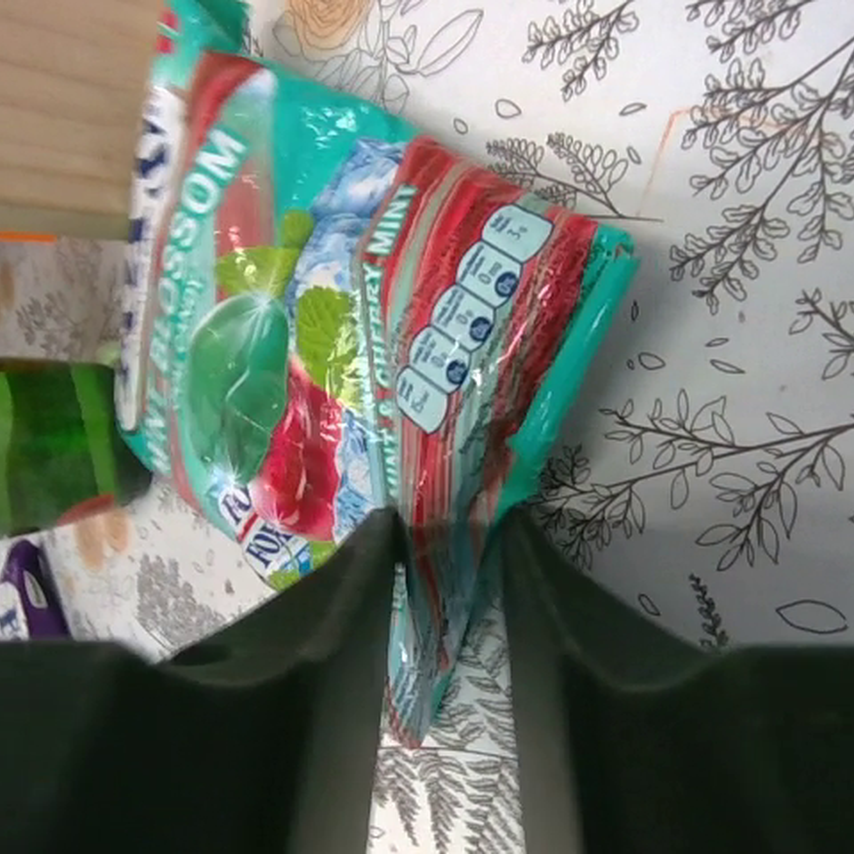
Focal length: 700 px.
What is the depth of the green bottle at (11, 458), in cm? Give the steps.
Real size ~ 6.4 cm
Edges: (1, 360), (20, 533)
Size in the image = sqrt((20 - 1)**2 + (533 - 360)**2) = 174 px
Distance = focal length * real size / size in the image = 700 * 6.4 / 174 = 25.7 cm
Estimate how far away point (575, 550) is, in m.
0.144
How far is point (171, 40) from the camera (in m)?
0.162
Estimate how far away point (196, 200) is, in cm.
15.6
